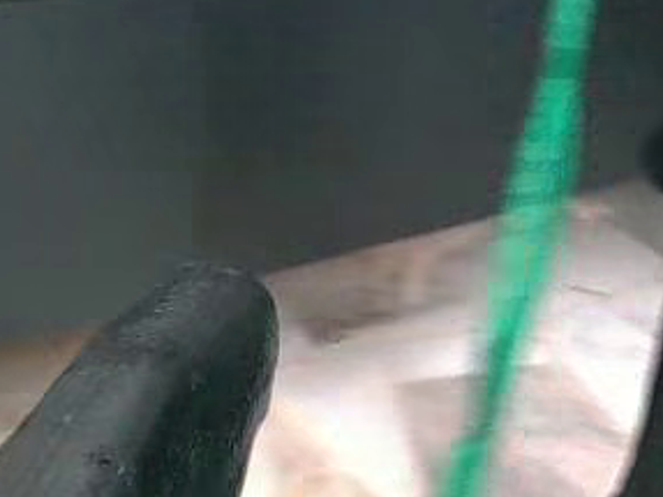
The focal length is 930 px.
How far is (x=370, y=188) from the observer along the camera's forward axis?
3.153 ft

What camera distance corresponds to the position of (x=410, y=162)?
0.962 metres

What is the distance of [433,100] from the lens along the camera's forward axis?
0.928 m

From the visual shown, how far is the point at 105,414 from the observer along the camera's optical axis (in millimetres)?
72

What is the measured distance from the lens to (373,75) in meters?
0.888

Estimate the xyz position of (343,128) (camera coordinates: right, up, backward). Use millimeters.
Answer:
(15, 114, -907)

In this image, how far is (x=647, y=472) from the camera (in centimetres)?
61.3

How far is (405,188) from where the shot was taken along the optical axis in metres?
0.980

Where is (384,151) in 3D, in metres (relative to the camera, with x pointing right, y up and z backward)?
(0.056, 0.096, -0.940)

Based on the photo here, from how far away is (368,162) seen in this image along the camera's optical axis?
94.0 cm

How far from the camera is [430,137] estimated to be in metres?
0.955
